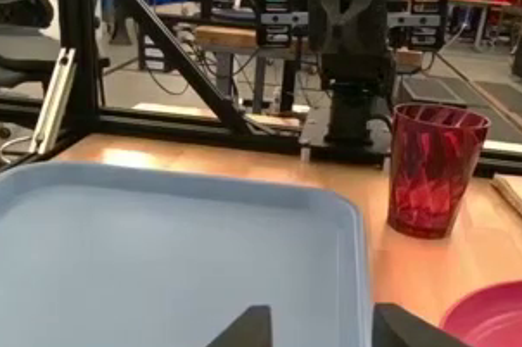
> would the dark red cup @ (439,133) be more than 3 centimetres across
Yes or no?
yes
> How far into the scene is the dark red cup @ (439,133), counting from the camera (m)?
0.496 metres
